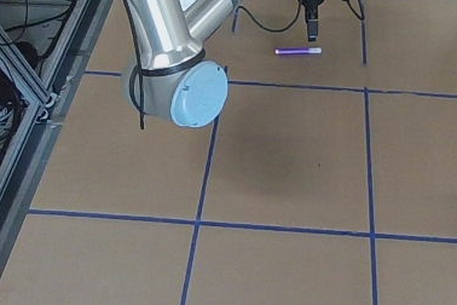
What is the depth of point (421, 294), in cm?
93.6
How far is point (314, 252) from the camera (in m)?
0.98
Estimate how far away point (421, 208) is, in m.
1.04
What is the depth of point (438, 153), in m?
1.13
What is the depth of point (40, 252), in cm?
98.4
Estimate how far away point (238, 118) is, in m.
1.19
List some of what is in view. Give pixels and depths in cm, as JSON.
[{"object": "purple highlighter pen", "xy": [317, 50], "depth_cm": 131.5}]
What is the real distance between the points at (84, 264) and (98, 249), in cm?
4.0
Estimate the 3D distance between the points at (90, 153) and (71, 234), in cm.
20.5
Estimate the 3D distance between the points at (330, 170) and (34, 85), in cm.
159.2
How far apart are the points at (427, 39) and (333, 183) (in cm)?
56.6
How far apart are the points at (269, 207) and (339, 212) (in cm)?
16.3
